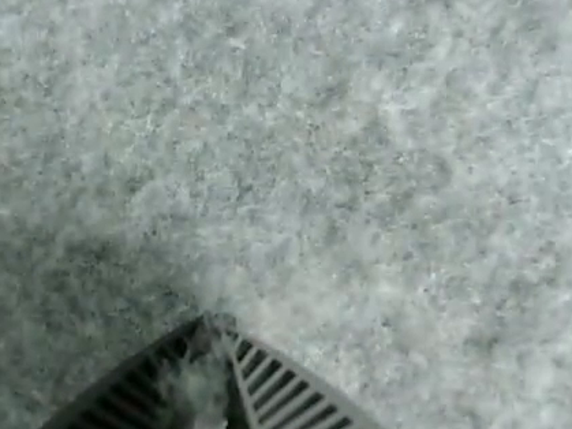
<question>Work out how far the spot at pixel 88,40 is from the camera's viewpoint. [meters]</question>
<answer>0.136 m</answer>
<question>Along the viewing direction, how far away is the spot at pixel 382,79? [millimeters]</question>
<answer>138 mm</answer>
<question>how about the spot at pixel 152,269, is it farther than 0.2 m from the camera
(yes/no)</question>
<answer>no</answer>
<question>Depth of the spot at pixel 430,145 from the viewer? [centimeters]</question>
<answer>13.7 cm</answer>
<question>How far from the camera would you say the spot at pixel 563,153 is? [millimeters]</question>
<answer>138 mm</answer>
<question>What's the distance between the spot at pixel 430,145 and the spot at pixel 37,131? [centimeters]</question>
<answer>8.6 cm</answer>
